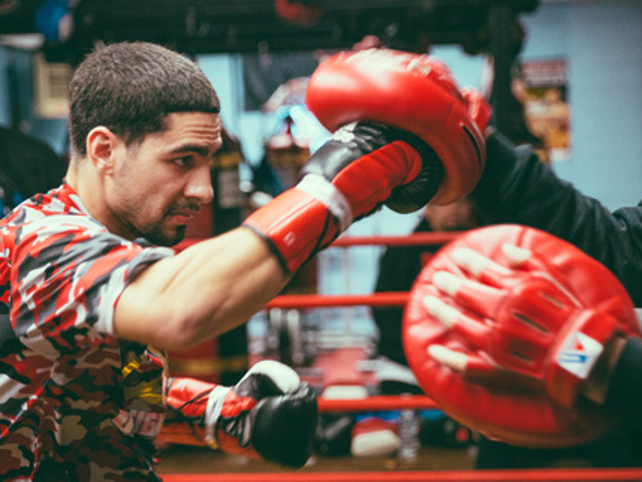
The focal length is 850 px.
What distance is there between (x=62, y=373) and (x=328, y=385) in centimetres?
312

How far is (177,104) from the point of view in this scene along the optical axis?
1.18 metres

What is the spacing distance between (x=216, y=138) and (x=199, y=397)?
0.45 metres

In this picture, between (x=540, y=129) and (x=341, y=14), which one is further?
(x=540, y=129)

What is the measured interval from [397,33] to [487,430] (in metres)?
4.25

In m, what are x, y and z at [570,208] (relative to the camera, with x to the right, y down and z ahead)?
(0.44, -0.06, 1.52)

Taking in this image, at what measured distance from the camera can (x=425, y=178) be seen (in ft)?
4.30

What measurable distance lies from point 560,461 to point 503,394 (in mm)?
3463

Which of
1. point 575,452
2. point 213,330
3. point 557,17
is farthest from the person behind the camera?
point 557,17

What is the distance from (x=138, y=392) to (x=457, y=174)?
0.59m

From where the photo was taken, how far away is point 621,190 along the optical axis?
9.54 meters

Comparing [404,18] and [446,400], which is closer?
[446,400]

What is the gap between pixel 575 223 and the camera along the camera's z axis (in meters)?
1.51

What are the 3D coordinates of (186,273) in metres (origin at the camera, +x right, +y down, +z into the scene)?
(-0.15, 0.04, 0.96)

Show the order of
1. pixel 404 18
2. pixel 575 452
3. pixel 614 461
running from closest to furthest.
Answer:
pixel 614 461
pixel 575 452
pixel 404 18

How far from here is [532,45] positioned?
9399mm

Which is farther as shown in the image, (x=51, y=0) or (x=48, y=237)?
(x=51, y=0)

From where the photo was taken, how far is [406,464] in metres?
3.47

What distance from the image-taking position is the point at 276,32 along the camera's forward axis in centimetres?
530

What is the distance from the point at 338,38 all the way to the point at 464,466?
9.08ft

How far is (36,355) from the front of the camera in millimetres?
1151

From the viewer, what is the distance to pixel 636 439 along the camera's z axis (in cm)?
362

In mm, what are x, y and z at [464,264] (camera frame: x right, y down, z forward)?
(172, 27, 1038)
